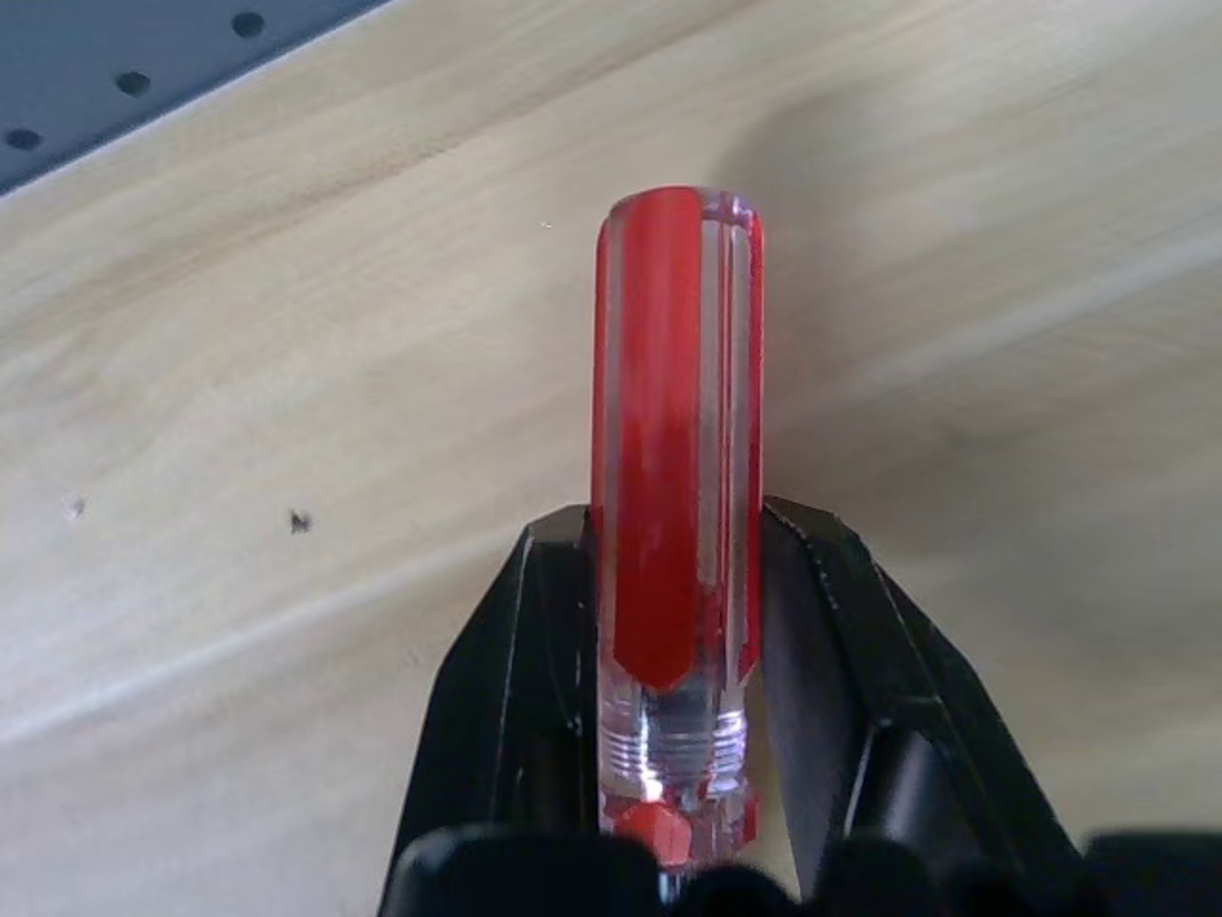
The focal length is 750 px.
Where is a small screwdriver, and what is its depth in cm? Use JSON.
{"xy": [674, 507], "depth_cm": 9.3}
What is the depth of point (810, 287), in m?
0.118
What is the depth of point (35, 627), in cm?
14.6
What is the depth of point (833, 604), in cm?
7.4
